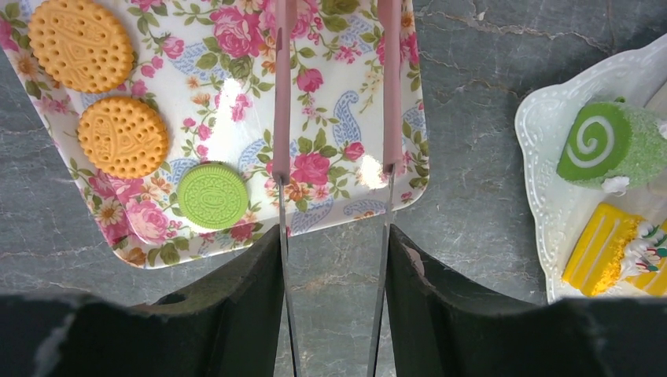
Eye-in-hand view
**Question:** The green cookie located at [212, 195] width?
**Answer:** 0.043 m

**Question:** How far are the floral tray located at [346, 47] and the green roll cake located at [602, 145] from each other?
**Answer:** 0.178 m

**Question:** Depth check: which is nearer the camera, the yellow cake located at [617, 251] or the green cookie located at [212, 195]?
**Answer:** The green cookie

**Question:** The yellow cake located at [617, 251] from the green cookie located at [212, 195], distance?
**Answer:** 0.294 m

